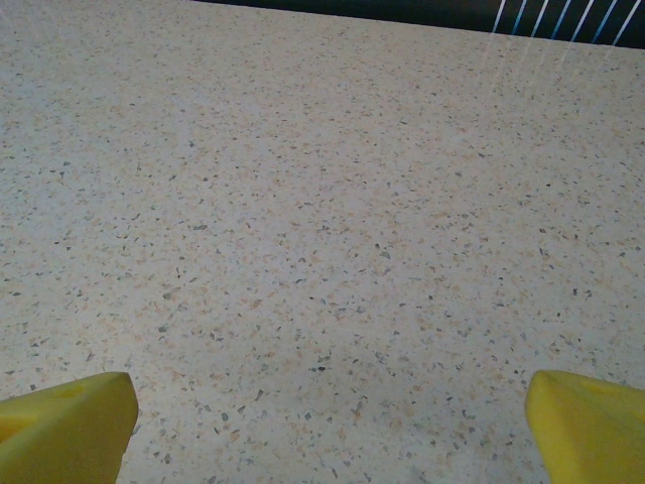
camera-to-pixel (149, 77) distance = 12.2 inches
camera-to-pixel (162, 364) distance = 6.6 inches
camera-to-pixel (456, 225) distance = 8.6 inches
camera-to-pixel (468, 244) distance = 8.2 inches
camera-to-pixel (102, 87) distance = 11.9 inches
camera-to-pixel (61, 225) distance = 8.5 inches
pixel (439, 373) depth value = 6.5 inches
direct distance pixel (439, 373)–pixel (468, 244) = 3.0 inches
